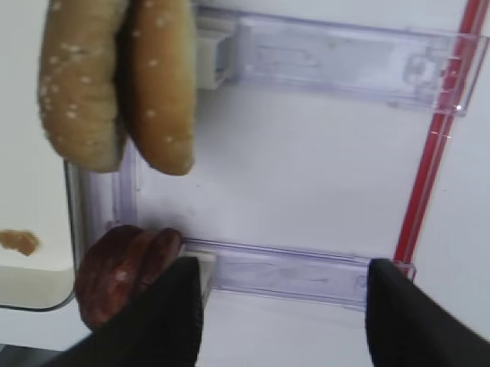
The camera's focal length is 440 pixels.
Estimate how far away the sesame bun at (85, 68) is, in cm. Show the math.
Actual size ≈ 2.1 cm
Edges: (41, 65), (114, 71)
Size in the image = sqrt((114 - 41)^2 + (71 - 65)^2) = 73 px
Distance from the camera = focal length * actual size / size in the image = 440 * 2.1 / 73 = 12.7 cm
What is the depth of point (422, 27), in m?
0.205
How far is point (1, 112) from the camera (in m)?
0.230
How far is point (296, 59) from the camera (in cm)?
21.4
